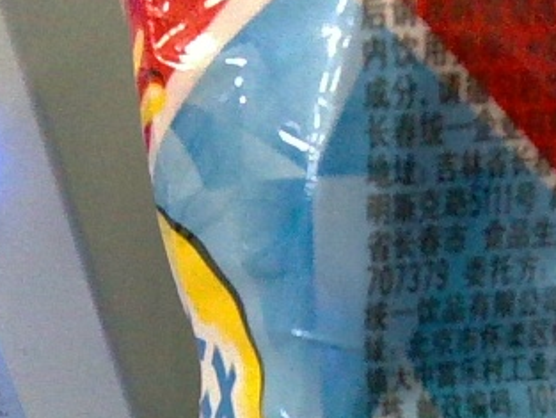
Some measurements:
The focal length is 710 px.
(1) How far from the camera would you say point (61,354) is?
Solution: 27.6 cm
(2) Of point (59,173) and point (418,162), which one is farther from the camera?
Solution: point (59,173)
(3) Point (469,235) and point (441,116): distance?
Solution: 1.0 cm
